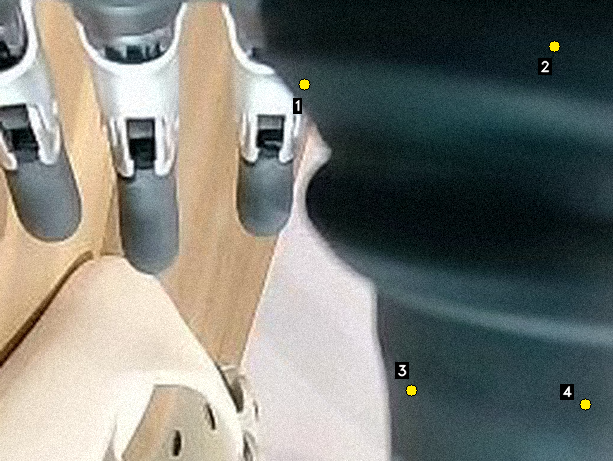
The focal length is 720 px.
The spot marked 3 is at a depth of 6 centimetres.
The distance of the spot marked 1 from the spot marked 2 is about 2 centimetres.
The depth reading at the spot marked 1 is 6 centimetres.
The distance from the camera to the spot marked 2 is 5 centimetres.
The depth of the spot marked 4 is 5 centimetres.
